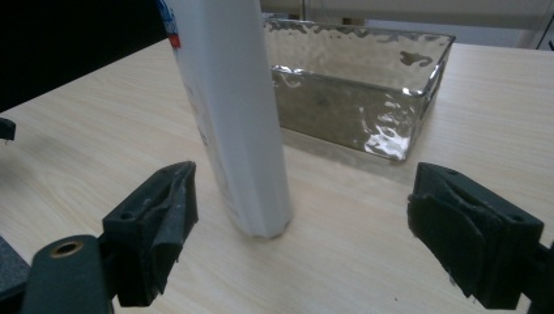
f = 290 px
depth to the lotion bottle @ 235,111 - 15.9 cm
camera proximity pixel 474,128 vs pixel 532,237 - Pixel 532,237
the lotion bottle @ 235,111 distance from pixel 311,156 - 16.0 cm
pixel 322,301 camera distance - 19.2 cm
depth reading for pixel 311,156 - 30.5 cm
pixel 531,169/pixel 525,126 closer to camera - Pixel 531,169
depth of pixel 131,87 - 49.0 cm
real distance pixel 131,87 to pixel 531,169 - 55.4 cm
